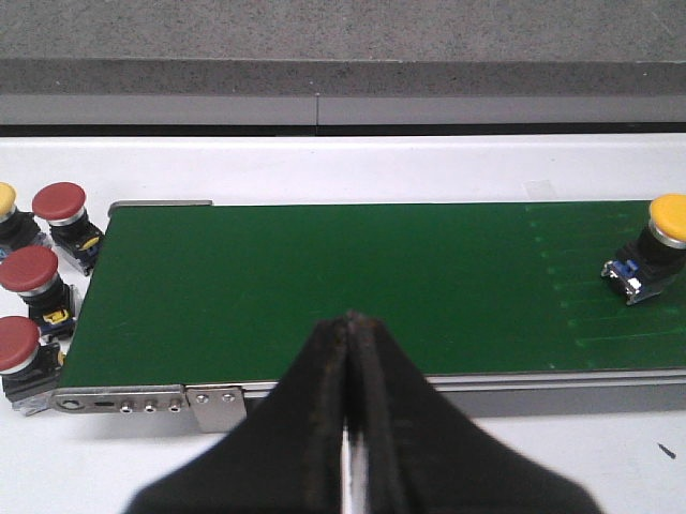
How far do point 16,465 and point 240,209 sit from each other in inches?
8.99

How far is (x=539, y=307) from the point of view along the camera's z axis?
365mm

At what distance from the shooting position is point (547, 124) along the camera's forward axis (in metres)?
0.593

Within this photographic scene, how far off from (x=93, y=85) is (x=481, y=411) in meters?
0.456

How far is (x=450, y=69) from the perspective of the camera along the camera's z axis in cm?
51.4

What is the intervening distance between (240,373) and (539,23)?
47.3cm

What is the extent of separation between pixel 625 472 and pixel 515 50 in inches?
15.01

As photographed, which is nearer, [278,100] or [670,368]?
[670,368]

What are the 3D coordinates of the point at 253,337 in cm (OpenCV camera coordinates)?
(-5.9, 6.8, 34.1)

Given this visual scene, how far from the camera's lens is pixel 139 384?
317mm

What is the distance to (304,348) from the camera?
9.7 cm

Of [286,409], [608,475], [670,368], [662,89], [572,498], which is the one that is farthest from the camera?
[662,89]

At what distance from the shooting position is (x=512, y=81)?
530mm

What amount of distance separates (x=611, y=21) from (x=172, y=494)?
2.127 feet

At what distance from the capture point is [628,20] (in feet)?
1.876

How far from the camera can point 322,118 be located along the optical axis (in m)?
0.571

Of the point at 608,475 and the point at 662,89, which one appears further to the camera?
the point at 662,89

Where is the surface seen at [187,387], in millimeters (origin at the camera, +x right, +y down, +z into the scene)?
(-94, 93, 318)

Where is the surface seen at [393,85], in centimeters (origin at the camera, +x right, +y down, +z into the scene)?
(5.0, -14.9, 52.8)

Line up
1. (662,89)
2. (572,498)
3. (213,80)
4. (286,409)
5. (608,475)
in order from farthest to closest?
(662,89) > (213,80) > (608,475) > (286,409) > (572,498)

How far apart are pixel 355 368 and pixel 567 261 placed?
0.336 meters

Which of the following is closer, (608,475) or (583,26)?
(608,475)

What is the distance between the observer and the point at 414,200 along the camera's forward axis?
1.710 feet
